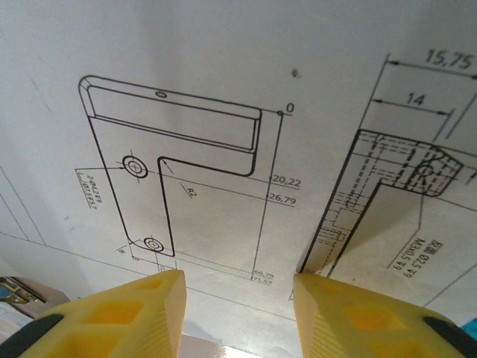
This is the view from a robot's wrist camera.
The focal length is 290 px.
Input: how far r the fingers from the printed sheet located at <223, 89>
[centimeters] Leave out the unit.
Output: 6.4
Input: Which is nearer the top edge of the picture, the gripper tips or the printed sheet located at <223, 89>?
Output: the printed sheet located at <223, 89>
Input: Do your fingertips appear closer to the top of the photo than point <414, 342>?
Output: yes
